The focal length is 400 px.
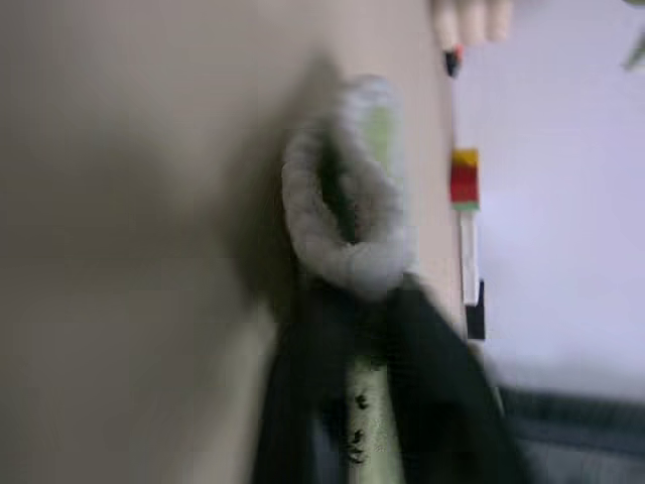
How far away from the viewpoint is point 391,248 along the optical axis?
0.237 feet

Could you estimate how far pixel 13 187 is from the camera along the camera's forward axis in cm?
5.4

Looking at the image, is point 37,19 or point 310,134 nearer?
point 37,19

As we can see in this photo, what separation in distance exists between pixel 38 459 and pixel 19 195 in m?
0.04

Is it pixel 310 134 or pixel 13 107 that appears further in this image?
pixel 310 134

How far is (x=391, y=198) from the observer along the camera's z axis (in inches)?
3.10

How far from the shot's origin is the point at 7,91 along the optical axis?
0.171 ft

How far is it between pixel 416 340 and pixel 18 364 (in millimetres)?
59

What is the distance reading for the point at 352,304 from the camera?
7.1 cm

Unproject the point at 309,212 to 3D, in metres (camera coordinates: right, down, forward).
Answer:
(-0.003, -0.007, 0.082)

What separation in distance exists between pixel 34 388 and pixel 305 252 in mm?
48

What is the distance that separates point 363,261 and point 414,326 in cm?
1.4

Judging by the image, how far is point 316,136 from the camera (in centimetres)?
9.3

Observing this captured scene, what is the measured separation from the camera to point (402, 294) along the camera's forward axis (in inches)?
2.83

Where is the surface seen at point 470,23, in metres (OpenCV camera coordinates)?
(0.154, -0.235, 0.414)

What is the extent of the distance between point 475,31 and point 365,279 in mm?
455

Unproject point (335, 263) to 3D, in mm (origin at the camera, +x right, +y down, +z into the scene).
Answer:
(2, 3, 73)

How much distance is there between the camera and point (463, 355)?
0.07 metres

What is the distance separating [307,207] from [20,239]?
0.05 meters

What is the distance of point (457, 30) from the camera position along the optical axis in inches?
16.87
